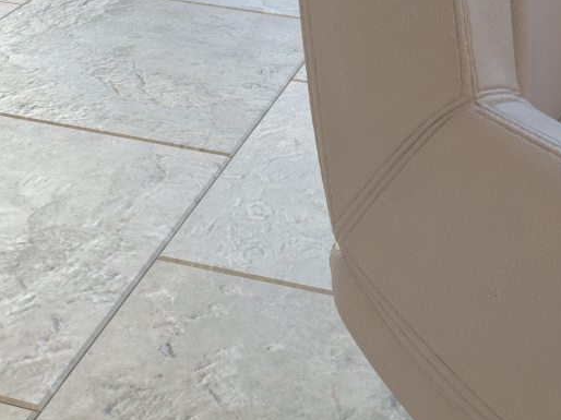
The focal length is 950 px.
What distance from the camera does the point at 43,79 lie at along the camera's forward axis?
1.95 meters

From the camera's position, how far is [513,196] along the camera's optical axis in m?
0.62

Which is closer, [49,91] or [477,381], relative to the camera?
[477,381]

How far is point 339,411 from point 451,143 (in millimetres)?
550

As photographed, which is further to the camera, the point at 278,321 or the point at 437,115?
the point at 278,321

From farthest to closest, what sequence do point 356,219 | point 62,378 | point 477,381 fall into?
point 62,378, point 356,219, point 477,381

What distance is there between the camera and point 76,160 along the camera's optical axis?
1665 millimetres

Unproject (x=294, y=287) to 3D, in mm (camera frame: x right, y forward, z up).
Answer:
(20, 1371, -112)

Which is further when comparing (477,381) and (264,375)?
(264,375)

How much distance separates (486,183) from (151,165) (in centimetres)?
109

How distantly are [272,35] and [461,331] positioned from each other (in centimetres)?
162

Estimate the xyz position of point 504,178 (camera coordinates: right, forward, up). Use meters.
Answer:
(0.15, 0.63, 0.02)

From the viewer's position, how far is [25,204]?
1533mm

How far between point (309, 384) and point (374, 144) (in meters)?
0.53

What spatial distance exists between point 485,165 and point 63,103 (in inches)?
53.0

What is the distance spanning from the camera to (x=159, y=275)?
138cm

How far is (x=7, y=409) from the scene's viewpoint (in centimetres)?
112

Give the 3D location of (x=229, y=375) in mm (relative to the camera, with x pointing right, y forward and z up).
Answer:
(-64, 1188, -209)

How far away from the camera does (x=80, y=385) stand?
3.81 ft

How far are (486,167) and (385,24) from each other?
0.13m

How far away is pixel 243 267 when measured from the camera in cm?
140

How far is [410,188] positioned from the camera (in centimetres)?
70

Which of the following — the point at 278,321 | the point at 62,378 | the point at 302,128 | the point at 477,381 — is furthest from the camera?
the point at 302,128
